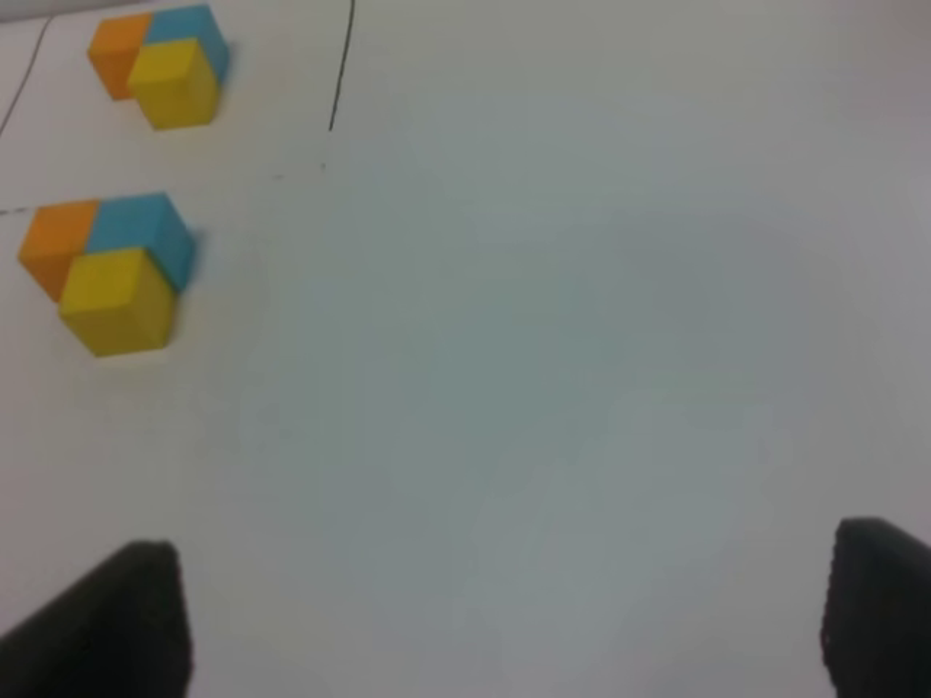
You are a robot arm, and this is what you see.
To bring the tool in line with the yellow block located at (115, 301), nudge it left.
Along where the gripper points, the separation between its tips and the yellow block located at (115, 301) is 315 millimetres.
